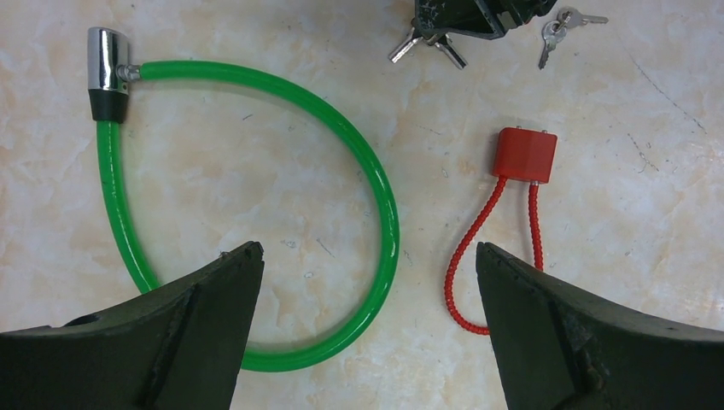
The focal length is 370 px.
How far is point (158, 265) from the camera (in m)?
0.26
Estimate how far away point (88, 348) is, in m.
0.06
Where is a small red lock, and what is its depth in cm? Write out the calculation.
Location: (526, 147)
Edge pixels: (497, 150), (552, 160)
Size in the image = √((552 - 497)² + (160 - 150)²) = 56 px
True size ≈ 3.4 cm
Distance = focal length × true size / size in the image = 370 × 3.4 / 56 = 22.5 cm
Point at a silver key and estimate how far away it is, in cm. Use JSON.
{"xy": [554, 30], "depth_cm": 24.3}
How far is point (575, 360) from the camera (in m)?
0.08
